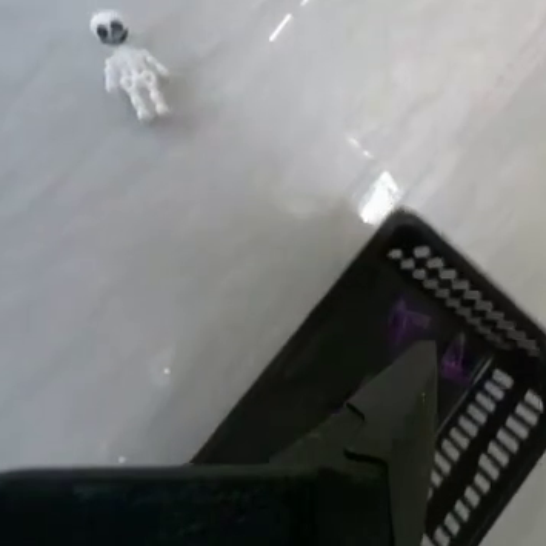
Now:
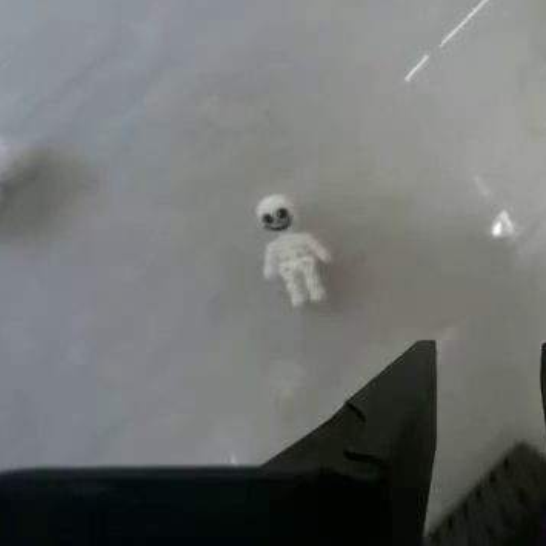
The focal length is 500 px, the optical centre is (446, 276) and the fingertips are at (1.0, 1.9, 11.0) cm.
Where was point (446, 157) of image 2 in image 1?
out of view
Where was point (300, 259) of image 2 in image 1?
[141, 73]
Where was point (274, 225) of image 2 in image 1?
[110, 38]
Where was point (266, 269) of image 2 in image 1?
[107, 83]
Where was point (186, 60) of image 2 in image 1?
out of view
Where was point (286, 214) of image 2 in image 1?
[121, 28]
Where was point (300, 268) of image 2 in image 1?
[143, 82]
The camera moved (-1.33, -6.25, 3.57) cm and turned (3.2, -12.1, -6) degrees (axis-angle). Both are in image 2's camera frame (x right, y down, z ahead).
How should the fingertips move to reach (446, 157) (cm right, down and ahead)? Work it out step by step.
In image 1: out of view, so can't triangulate
Depth ~ 16.7 cm
Right of the camera = (x - centre x) * depth / focal length = (446 - 446) * 16.7 / 500 = 0.0 cm
Down from the camera = (y - centre y) * depth / focal length = (157 - 276) * 16.7 / 500 = -4.0 cm
From the fingertips = (right, down, depth) - fingertips = (0.0, -4.0, 16.7) - (1.0, 1.9, 11.0) = (-1.0, -5.9, 5.7) cm
Would closing now pinch that exact spot? no
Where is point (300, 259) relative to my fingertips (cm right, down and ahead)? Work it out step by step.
In image 1: (141, 73)
Lens distortion: small
With the camera's turn undone = (141, 73) rotated by (-3.2, 12.1, 6) degrees = (294, 100)
Disparity in y = 100 - 259 = -159 px
Pixels from centre = 100 - 276 = -176 px
Depth = (focal length * move down - pixels from centre * move ahead) / disparity = (500 * (-6.25) - (-176) * 3.57) / (-159) = (-3125 - (-628.32)) / (-159) = -2496.68 / (-159) = 15.7 cm
Right of the camera = (x - centre x) * depth / focal length = (300 - 446) * 15.7 / 500 = -4.6 cm
Down from the camera = (y - centre y) * depth / focal length = (259 - 276) * 15.7 / 500 = -0.5 cm
From the fingertips = (right, down, depth) - fingertips = (-4.6, -0.5, 15.7) - (1.0, 1.9, 11.0) = (-5.6, -2.4, 4.7) cm
Would closing now pinch that exact spot? no
